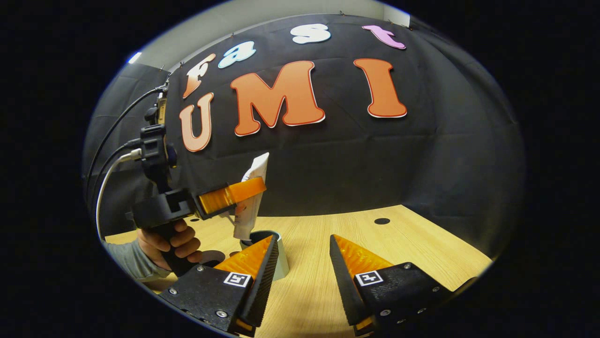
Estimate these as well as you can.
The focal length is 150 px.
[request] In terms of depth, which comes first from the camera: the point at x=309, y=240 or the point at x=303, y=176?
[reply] the point at x=309, y=240
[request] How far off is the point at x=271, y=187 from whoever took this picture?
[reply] 61.6 centimeters
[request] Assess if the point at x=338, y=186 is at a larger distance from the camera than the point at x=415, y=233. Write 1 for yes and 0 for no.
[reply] 1
